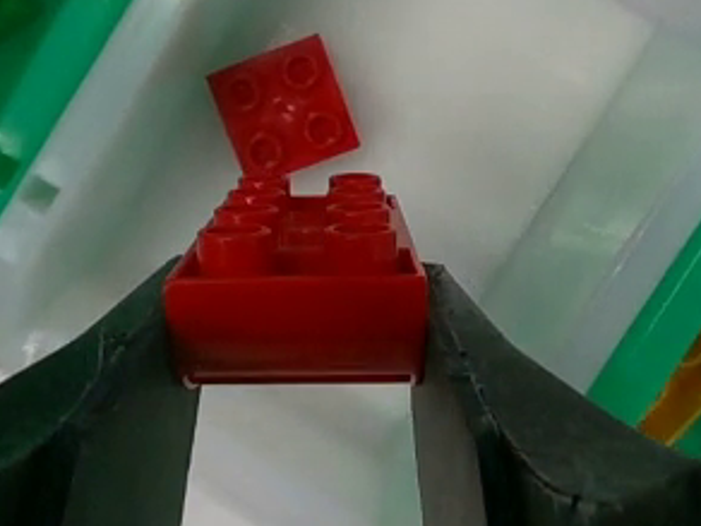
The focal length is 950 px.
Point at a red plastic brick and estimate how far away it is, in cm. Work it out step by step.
Pixel: (301, 289)
Edge pixels: (166, 281), (425, 277)
Size in pixels = sqrt((425 - 166)^2 + (281 - 277)^2) = 259 px
Actual size ≈ 3.3 cm
Depth = focal length * actual size / size in pixels = 950 * 3.3 / 259 = 12.1 cm
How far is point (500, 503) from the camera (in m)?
0.06
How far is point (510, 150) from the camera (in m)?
0.27
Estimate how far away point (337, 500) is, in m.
0.23
